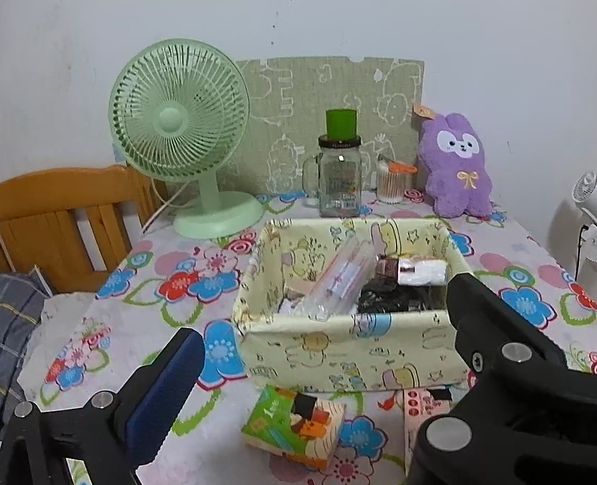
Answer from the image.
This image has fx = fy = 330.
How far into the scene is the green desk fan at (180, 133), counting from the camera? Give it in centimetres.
40.8 cm.
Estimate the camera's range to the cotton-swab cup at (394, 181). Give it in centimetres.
58.7 cm.
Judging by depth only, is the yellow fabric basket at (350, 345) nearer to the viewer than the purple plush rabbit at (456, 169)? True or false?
True.
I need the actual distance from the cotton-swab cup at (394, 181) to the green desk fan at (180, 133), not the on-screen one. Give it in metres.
0.389 m.
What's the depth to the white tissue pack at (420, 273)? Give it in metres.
0.277 m.
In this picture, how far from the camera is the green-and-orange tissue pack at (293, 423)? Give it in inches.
8.9 in.
